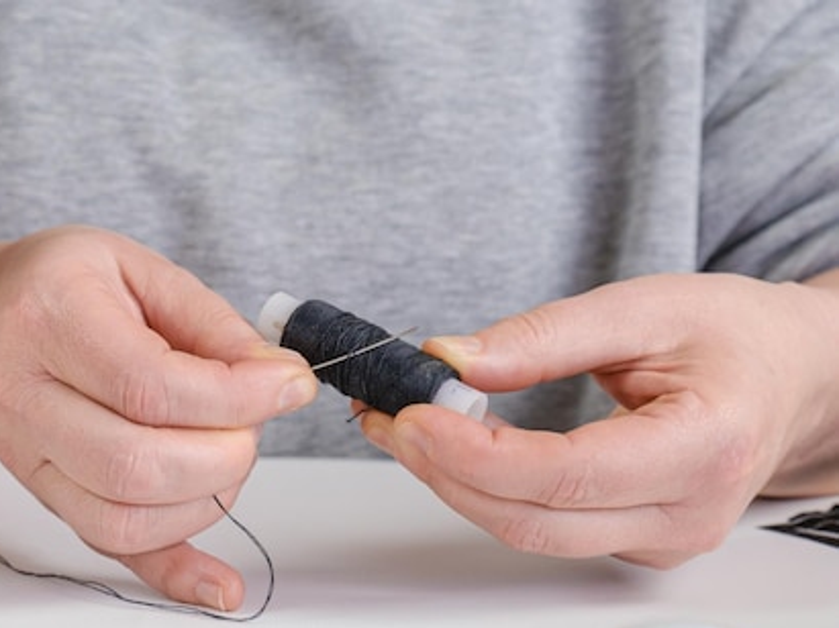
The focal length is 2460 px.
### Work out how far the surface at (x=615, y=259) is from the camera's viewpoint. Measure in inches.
~34.9 inches.

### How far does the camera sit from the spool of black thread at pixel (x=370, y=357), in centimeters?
~65.7 centimeters.

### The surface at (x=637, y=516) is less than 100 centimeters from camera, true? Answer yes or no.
Yes.

